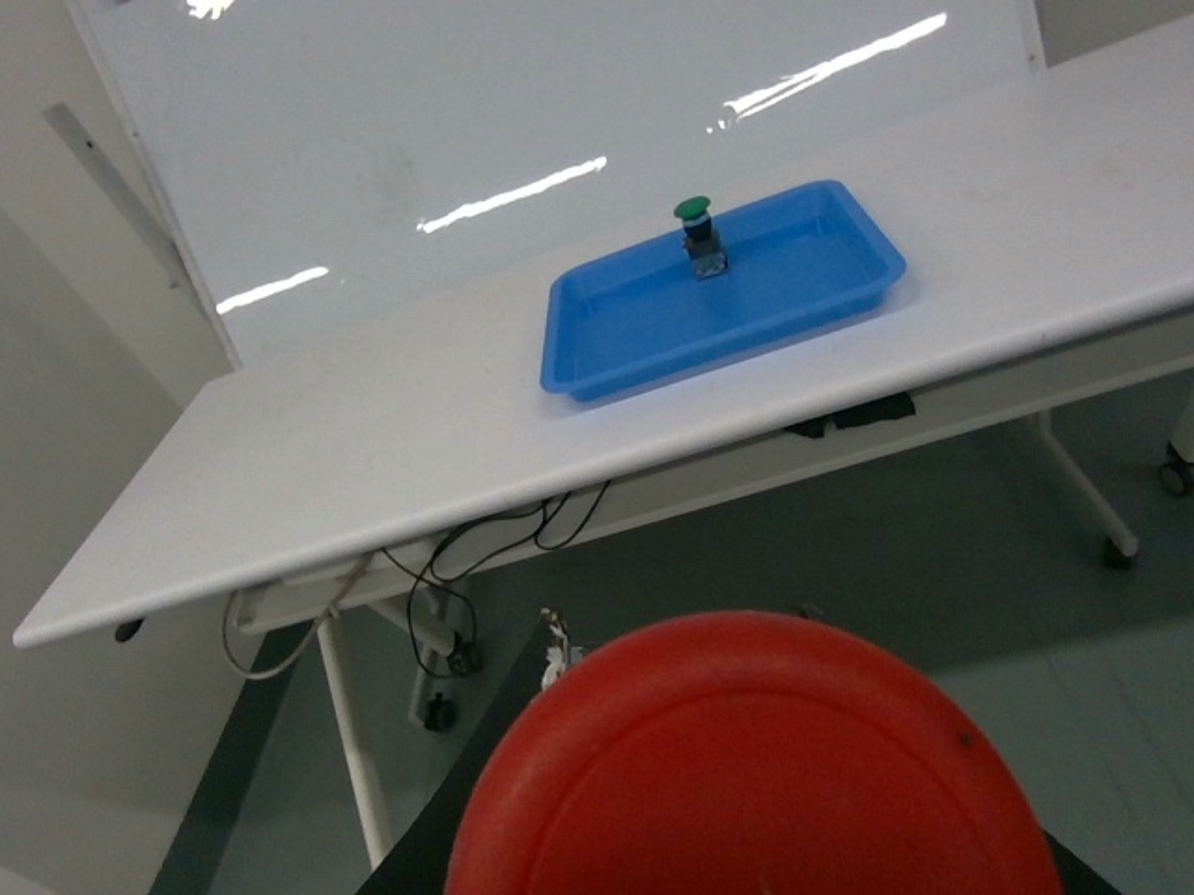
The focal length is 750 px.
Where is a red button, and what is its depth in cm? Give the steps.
Position in the image: (747, 765)
Endpoints: (493, 753), (999, 753)
Apparent size = 999 - 493 = 506 px
Real size ≈ 5.0 cm
Distance = focal length * real size / apparent size = 750 * 5.0 / 506 = 7.4 cm
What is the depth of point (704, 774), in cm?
7.0
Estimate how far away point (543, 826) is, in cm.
7.0
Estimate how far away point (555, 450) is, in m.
0.654
